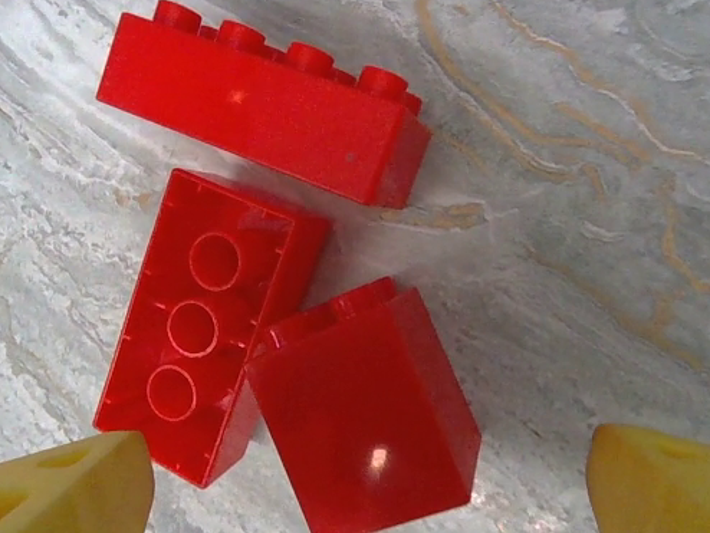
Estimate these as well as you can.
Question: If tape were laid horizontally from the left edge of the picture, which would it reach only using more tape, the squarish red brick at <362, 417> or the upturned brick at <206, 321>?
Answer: The squarish red brick.

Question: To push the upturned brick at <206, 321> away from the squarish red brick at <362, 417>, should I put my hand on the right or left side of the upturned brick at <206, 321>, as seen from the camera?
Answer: Right.

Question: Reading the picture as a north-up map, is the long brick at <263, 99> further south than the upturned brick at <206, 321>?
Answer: No.

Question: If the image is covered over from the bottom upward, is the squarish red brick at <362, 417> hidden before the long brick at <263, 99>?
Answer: Yes.

